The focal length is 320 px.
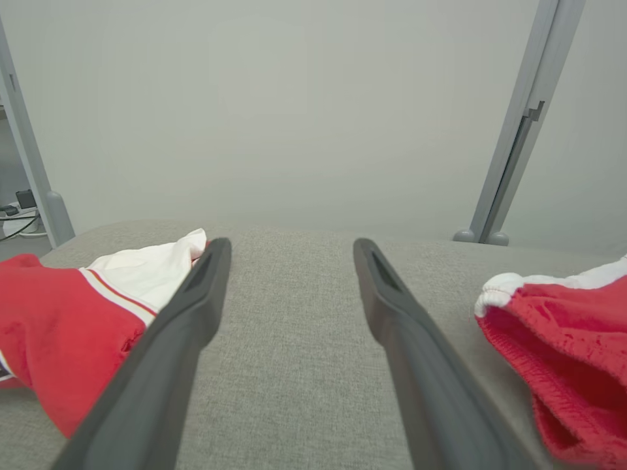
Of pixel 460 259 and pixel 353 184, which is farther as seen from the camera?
pixel 353 184

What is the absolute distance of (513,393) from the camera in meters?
0.21

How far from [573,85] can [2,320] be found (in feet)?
2.52

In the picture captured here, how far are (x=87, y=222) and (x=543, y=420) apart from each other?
0.92 metres

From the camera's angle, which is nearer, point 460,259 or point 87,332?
point 87,332

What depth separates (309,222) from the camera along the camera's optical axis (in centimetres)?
70.2

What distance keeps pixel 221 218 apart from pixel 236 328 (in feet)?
1.68

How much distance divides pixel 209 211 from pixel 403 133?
44.2 cm

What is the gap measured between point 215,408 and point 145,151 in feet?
2.05

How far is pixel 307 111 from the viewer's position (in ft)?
1.93

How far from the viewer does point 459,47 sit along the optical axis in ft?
1.69

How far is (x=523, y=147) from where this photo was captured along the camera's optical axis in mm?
586

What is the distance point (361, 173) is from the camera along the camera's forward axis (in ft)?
2.09

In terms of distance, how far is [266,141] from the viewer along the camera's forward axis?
624mm

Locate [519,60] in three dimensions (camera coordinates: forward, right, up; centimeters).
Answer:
(51.6, 33.9, 28.7)

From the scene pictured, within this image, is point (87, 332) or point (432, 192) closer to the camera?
point (87, 332)

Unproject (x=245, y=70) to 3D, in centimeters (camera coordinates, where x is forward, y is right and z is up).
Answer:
(56.3, -12.3, 29.7)

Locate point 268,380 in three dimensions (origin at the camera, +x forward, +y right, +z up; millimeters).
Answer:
(205, -29, -93)

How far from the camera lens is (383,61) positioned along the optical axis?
535 millimetres

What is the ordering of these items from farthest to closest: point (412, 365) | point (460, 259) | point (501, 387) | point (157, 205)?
point (157, 205), point (460, 259), point (501, 387), point (412, 365)

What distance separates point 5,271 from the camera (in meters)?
0.22

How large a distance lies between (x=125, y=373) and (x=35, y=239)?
125.3cm

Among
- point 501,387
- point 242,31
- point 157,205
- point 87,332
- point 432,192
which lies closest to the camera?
point 87,332
